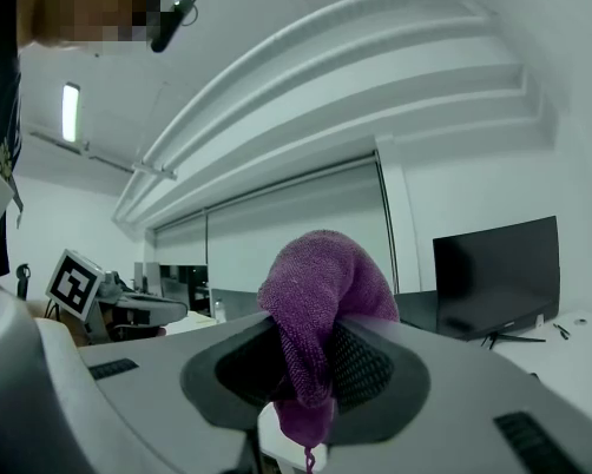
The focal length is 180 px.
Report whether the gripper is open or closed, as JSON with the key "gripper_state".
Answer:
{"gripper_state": "closed"}
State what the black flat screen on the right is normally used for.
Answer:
It is normally used to display images, video or other output from a computer.
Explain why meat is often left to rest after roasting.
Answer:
Resting lets the juices settle back through the meat, so less runs out when it is carved.
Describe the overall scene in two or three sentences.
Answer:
A gripper's dark jaws hold a bunched purple cloth in a bright room with white walls. A black flat screen stands on a white surface at the right, and a device with a black-and-white square marker is at the left. Large windows with pale blinds are in the background, and pipes run along the ceiling.
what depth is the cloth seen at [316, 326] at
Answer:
roughly 0.083 meters
